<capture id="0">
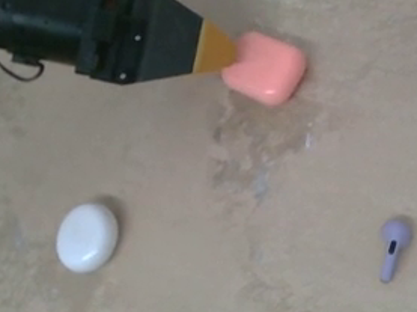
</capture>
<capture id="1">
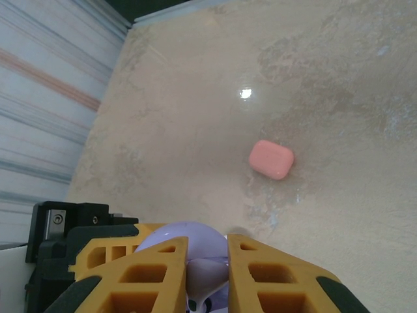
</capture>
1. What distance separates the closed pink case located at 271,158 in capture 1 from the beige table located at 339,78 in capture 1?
14.3 cm
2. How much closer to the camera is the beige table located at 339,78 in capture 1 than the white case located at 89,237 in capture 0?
7.6 cm
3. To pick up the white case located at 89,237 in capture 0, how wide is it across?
5.1 cm
